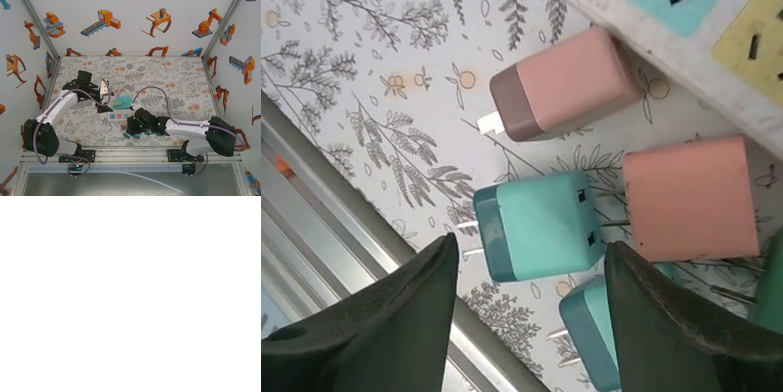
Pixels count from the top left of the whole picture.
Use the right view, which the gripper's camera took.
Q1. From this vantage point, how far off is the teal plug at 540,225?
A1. 19 cm

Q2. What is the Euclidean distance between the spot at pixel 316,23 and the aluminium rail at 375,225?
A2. 11 cm

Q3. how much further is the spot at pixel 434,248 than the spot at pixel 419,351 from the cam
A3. 3 cm

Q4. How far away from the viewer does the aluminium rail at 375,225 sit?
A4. 26 cm

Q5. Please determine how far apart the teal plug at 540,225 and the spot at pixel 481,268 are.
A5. 6 cm

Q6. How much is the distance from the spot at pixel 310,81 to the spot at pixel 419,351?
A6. 22 cm

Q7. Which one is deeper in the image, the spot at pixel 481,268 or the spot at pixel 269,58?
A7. The spot at pixel 269,58

